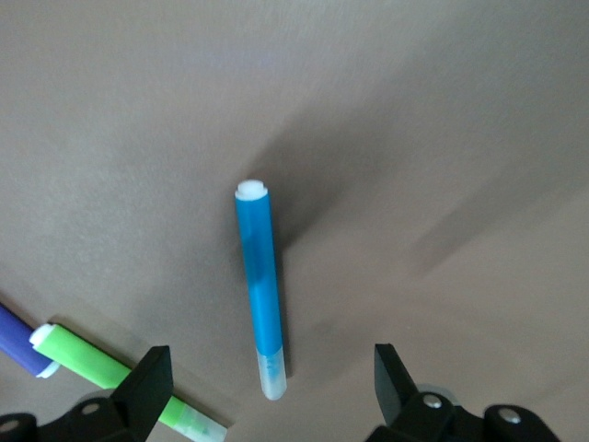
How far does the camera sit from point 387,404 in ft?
0.419

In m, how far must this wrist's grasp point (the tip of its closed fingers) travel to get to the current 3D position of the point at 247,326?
0.047

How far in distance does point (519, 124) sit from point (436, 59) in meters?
0.050

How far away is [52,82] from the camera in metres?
0.154

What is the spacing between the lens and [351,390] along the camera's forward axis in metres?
0.229

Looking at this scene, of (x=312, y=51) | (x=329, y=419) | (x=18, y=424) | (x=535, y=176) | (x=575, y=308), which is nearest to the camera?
(x=18, y=424)

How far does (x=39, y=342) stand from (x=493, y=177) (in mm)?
255

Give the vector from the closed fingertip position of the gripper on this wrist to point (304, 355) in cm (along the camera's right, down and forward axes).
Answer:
(1.5, 2.2, 5.3)

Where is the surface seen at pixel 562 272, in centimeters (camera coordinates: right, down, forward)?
(14.6, 2.7, 19.3)

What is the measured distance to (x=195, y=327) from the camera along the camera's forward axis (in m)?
0.208

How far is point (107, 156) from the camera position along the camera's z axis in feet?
0.549

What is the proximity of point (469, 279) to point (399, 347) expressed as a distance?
5.8 centimetres

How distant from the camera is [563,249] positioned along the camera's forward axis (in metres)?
0.188

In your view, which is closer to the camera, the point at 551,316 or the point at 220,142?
the point at 220,142

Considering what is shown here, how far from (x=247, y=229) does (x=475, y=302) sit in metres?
0.136

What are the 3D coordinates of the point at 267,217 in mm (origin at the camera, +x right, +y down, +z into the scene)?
(-14, -2, 169)

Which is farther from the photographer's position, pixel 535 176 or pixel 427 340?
pixel 427 340

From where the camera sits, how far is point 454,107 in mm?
159

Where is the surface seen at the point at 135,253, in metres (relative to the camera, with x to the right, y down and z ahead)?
(-0.085, 0.017, 0.188)

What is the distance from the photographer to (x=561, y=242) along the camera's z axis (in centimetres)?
18.6

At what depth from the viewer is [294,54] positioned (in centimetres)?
15.0

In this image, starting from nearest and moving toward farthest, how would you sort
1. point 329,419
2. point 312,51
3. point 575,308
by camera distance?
point 312,51 < point 575,308 < point 329,419

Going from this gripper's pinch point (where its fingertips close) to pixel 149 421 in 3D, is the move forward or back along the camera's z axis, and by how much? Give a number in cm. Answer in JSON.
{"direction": "back", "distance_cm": 3.6}

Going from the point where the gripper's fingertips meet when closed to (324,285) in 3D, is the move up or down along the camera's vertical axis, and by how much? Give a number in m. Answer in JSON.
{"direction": "up", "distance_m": 0.025}

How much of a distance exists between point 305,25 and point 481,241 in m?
0.137

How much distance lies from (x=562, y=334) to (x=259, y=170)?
0.203m

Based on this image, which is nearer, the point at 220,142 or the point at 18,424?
the point at 18,424
